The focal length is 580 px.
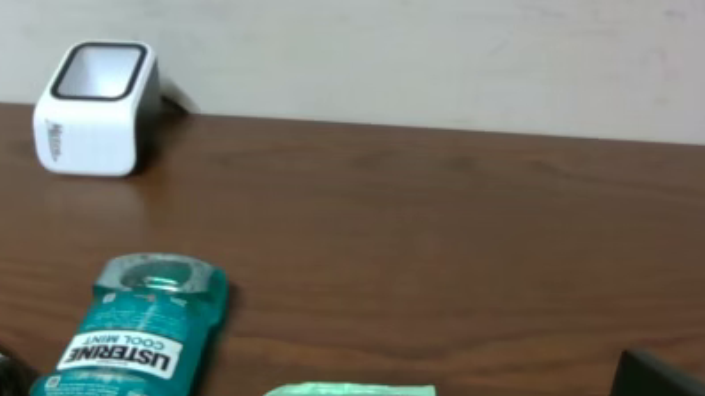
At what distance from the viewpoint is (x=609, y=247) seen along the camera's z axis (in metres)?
0.439

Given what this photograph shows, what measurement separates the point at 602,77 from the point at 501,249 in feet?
0.845

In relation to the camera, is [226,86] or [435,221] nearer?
[435,221]

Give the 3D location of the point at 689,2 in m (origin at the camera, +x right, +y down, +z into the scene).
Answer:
(0.305, -0.178, 0.545)

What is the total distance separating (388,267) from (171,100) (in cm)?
33.7

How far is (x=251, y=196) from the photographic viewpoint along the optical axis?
1.546 feet

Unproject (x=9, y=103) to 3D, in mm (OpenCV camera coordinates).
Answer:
(-381, -105, 610)

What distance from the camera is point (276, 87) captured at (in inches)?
23.47

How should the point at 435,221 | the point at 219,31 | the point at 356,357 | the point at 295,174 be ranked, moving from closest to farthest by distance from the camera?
the point at 356,357
the point at 435,221
the point at 295,174
the point at 219,31

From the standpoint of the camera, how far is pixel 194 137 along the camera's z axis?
1.850ft

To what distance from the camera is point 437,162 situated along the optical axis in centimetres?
54.5

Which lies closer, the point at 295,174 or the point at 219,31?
the point at 295,174

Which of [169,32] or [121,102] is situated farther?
[169,32]

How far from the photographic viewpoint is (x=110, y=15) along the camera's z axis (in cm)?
56.4

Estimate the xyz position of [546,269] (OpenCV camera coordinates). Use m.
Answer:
(0.133, 0.049, 0.411)

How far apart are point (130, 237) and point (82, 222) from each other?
45 mm

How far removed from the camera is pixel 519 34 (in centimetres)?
56.2

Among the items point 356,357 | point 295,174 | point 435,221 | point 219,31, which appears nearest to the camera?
point 356,357

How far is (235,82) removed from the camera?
23.44 inches

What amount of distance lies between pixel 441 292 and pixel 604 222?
0.170m

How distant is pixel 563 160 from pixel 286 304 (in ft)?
1.089

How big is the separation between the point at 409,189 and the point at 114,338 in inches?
11.35

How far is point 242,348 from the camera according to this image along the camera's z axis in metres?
0.325
